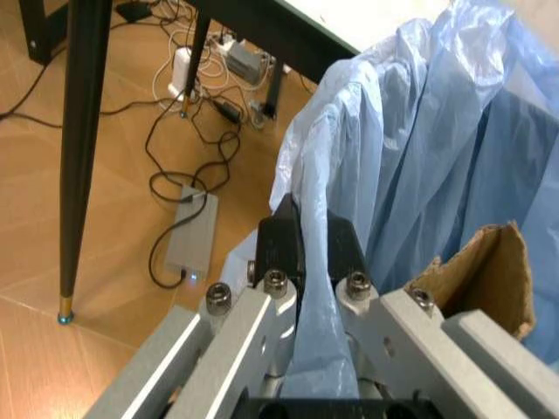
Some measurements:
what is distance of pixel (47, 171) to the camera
Its depth is about 87.3 centimeters.
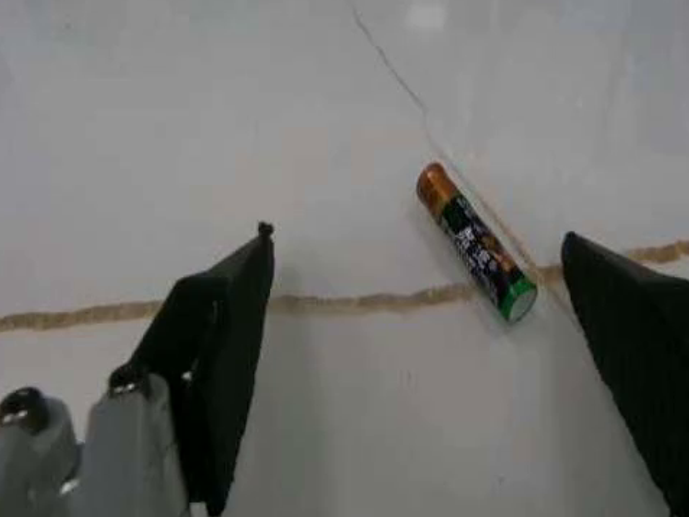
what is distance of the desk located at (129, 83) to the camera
Its depth is about 18.0 centimeters.
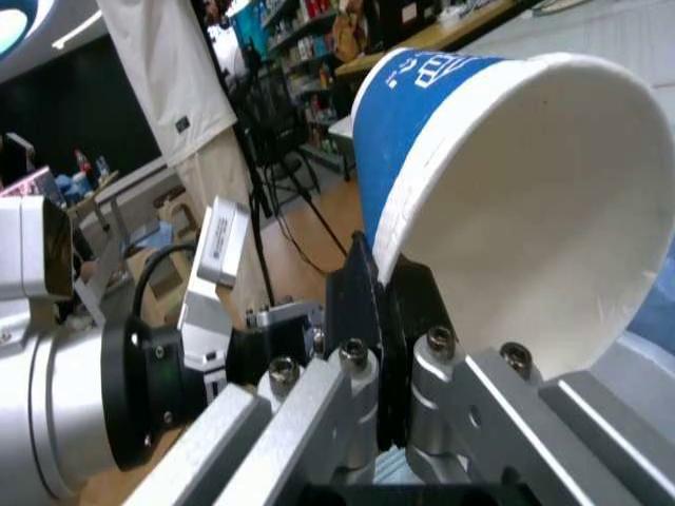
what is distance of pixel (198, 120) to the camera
Its depth is about 113.1 centimeters.
